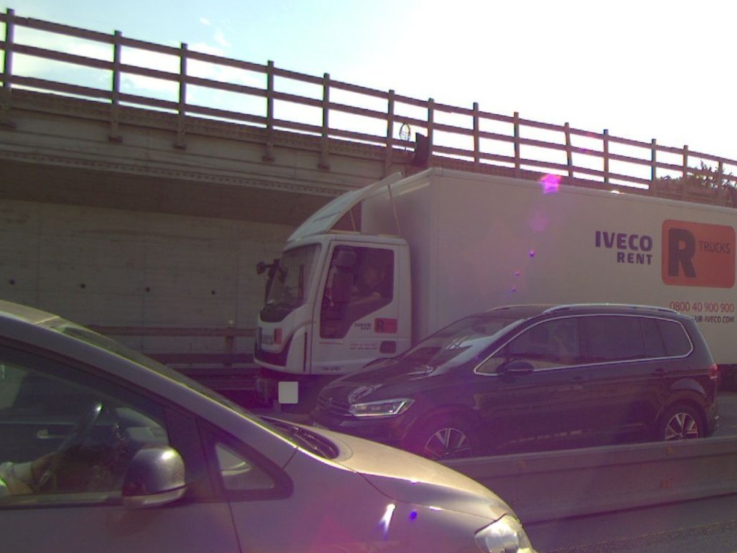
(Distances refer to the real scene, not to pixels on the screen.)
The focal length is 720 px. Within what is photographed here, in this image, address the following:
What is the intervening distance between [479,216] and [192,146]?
6984 mm

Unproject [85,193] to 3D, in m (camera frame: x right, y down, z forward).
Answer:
(-5.12, -1.44, 14.63)

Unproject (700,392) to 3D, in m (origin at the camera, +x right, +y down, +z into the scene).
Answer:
(3.67, 1.22, 7.51)

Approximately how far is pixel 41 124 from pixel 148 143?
1668mm

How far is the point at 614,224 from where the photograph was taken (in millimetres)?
10474

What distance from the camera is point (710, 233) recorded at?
36.9 ft

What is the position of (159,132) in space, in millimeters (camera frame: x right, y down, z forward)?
(-3727, -2507, 14351)

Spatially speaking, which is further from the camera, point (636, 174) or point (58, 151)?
point (636, 174)

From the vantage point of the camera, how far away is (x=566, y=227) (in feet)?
33.3

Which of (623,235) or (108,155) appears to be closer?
(623,235)

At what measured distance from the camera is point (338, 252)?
9.20 metres

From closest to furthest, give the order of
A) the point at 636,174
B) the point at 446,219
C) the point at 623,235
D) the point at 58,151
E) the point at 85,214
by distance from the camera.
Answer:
1. the point at 446,219
2. the point at 623,235
3. the point at 58,151
4. the point at 85,214
5. the point at 636,174

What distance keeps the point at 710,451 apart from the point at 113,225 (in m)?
12.1

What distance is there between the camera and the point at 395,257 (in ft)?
33.2

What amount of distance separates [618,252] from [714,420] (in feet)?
12.0

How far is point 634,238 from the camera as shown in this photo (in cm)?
1062

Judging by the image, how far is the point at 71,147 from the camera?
13.8 meters

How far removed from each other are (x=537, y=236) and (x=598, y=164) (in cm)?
889

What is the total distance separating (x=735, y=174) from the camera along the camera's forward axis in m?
19.8

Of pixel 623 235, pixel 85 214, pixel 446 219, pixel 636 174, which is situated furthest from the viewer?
pixel 636 174

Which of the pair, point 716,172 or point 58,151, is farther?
point 716,172

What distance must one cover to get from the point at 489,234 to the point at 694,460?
4469 millimetres

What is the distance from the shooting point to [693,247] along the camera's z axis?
11014 millimetres
